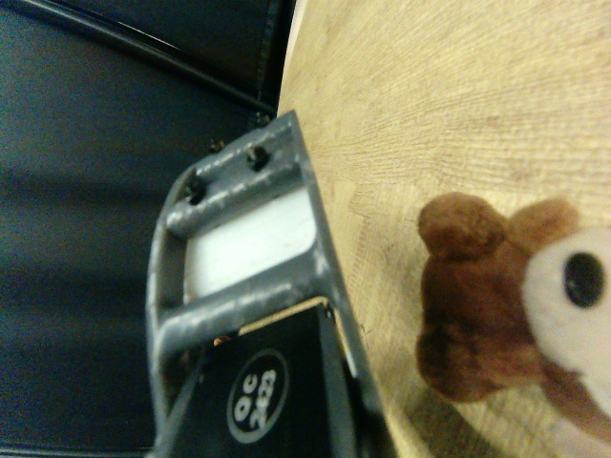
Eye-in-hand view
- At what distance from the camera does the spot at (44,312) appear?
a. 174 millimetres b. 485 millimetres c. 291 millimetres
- b.
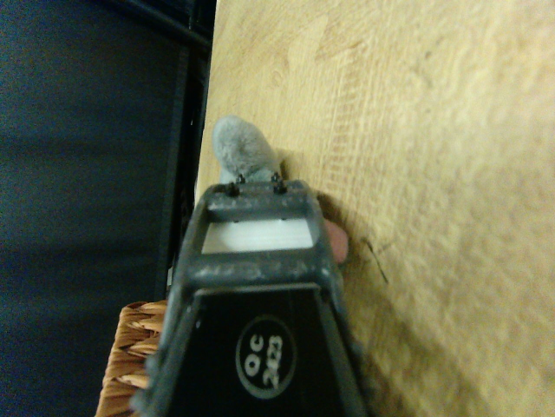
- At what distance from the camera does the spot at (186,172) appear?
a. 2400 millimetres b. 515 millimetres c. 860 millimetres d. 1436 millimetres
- b.
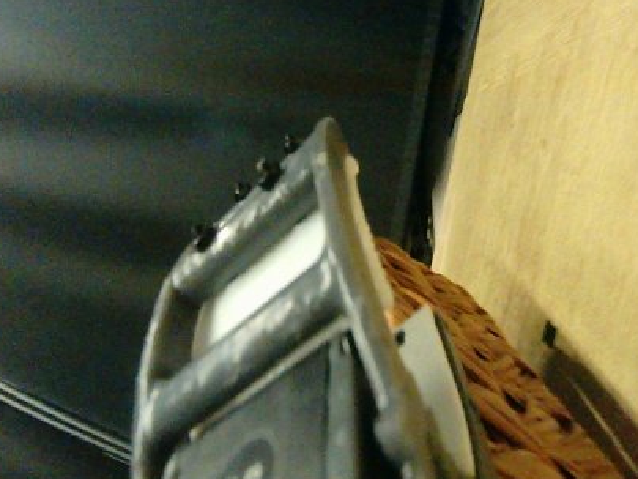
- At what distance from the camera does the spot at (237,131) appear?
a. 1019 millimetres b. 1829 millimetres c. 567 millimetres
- c.
